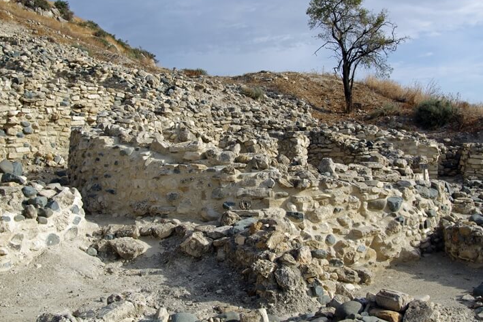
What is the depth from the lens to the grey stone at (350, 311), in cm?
340.2
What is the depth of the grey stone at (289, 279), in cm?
395.3
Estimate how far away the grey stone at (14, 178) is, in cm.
497.7
